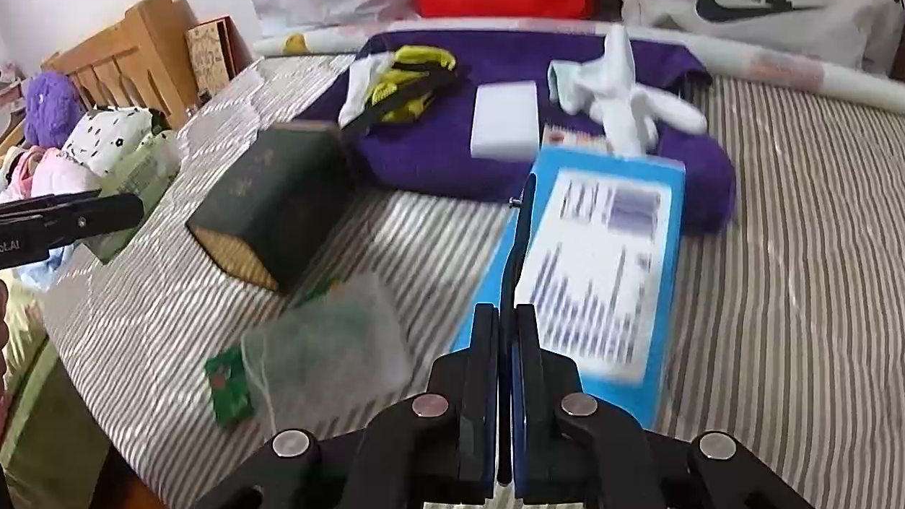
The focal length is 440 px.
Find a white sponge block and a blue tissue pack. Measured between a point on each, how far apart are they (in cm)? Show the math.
White sponge block: at (507, 119), depth: about 33.1 cm
Blue tissue pack: at (600, 268), depth: about 20.0 cm
Offset in the image plane: about 10.2 cm
Depth offset = 33.1 - 20.0 = 13.1 cm
Straight-line distance = sqrt(offset in the image plane^2 + depth offset^2) = sqrt(10.2^2 + 13.1^2) = 16.6 cm
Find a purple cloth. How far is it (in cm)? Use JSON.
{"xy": [435, 163], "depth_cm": 31.0}
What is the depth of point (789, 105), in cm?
36.9
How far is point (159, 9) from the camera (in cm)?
72.3
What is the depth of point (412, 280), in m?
0.283
